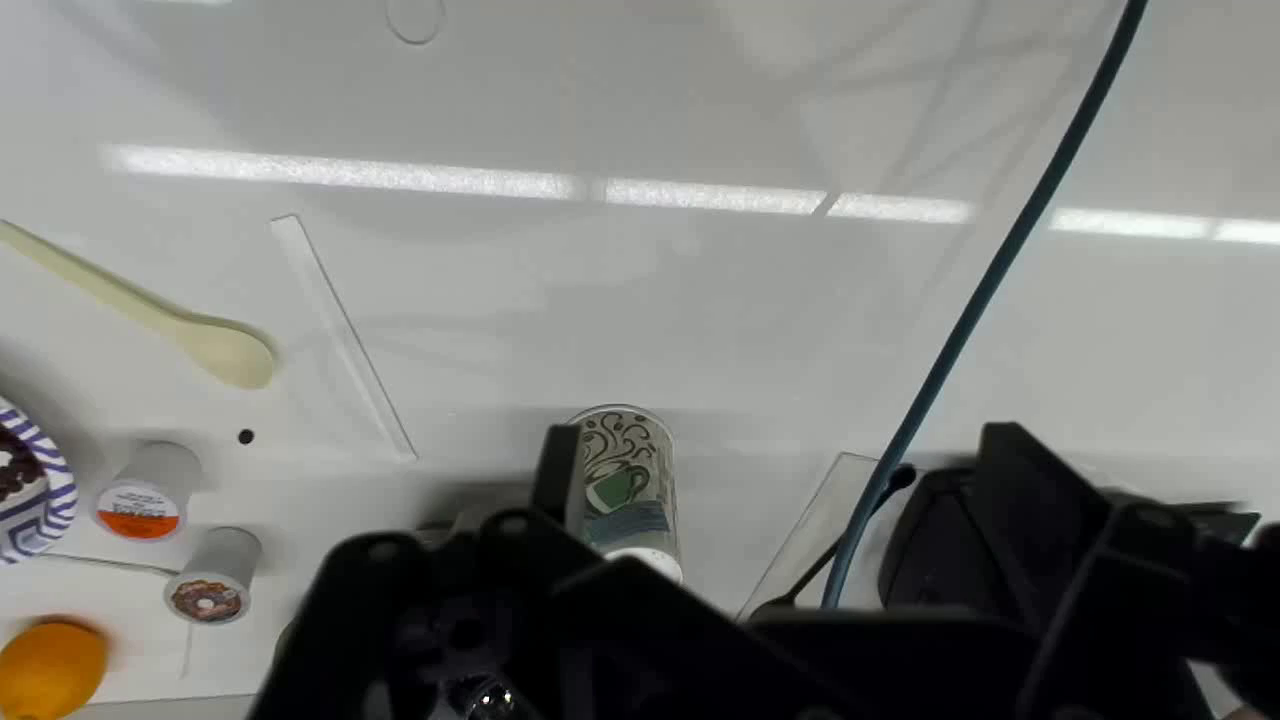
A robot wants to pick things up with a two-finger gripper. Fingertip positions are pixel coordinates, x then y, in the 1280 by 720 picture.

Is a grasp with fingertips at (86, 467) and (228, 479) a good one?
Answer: Yes

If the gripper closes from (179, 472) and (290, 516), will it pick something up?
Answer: No

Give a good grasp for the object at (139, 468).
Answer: [[98, 455], [218, 501]]

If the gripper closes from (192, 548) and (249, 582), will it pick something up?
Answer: No

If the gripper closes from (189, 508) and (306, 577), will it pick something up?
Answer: No

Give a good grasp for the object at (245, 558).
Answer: [[165, 550], [278, 579]]

